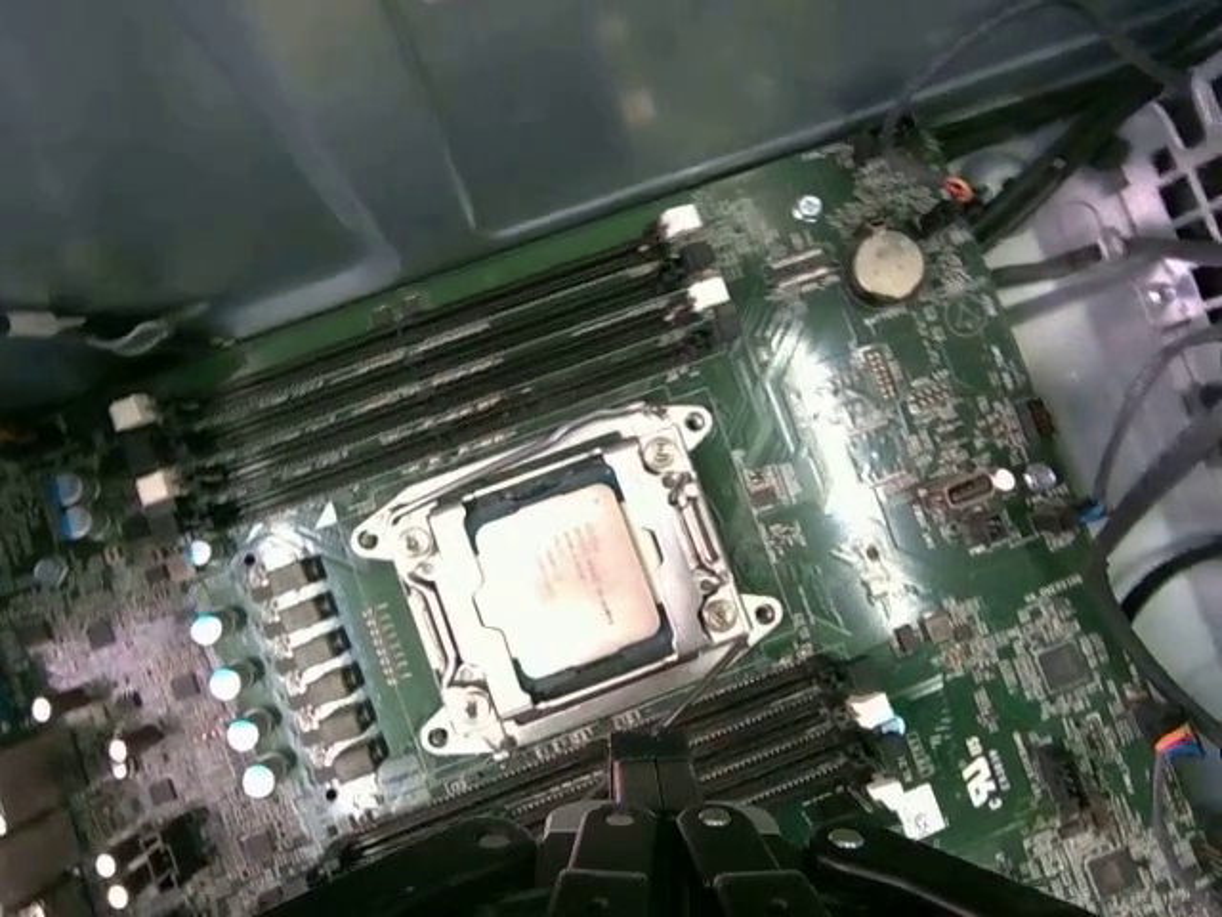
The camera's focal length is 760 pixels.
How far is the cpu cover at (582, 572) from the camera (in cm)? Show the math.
Physical size ≈ 8.3 cm
Endpoints: (421, 632), (713, 524)
Apparent size = √((713 - 421)² + (632 - 524)²) = 311 px
Depth = focal length · physical size / apparent size = 760 · 8.3 / 311 = 20.3 cm
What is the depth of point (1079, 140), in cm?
22.7
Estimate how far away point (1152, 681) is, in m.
0.204
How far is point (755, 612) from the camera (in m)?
0.207
